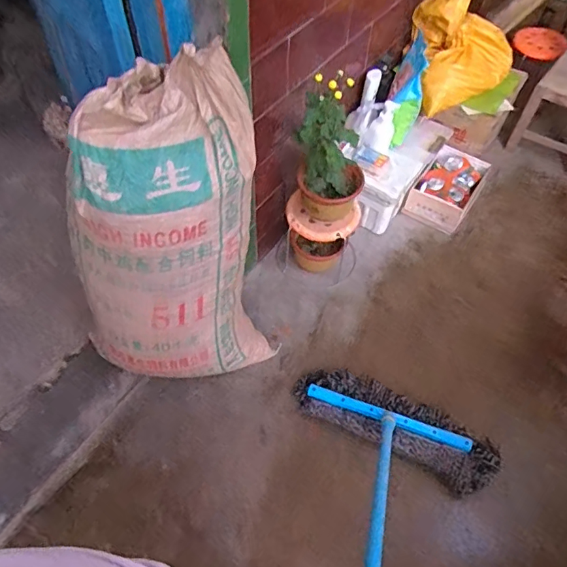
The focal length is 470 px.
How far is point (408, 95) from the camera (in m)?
1.395
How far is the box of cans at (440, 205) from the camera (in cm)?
163.5
